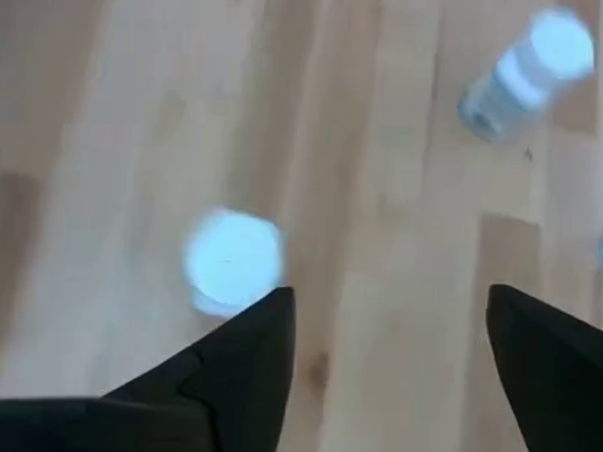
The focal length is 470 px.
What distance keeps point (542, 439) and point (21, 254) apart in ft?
0.91

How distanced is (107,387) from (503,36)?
1.151 feet

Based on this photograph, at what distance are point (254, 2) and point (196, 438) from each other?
31.4 centimetres

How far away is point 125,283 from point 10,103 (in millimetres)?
124

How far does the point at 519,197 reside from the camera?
1.031 feet

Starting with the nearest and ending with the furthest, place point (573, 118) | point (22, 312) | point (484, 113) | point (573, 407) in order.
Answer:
1. point (573, 407)
2. point (22, 312)
3. point (484, 113)
4. point (573, 118)

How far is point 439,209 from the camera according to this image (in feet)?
1.00

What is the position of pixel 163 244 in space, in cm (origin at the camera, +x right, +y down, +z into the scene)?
(-8.0, 1.1, 28.2)

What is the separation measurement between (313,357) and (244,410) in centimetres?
21.4

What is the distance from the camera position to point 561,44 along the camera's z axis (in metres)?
0.24

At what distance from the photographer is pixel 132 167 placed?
288 millimetres

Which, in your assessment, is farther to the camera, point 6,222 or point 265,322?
point 6,222

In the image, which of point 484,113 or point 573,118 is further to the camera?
point 573,118

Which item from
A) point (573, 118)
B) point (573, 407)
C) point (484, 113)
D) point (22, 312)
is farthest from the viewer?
point (573, 118)

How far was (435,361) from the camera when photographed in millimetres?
287

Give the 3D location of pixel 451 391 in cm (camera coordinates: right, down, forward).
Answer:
(9.4, 10.4, 28.5)

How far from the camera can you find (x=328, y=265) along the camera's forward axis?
0.29 m

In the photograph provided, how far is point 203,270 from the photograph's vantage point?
0.20 meters

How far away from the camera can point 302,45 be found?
0.32m

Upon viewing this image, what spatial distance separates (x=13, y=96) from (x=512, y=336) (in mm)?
303

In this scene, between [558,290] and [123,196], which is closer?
[123,196]

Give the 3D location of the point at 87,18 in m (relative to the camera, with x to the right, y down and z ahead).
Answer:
(-0.131, -0.128, 0.302)

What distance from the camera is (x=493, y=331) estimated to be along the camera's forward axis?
0.10 m
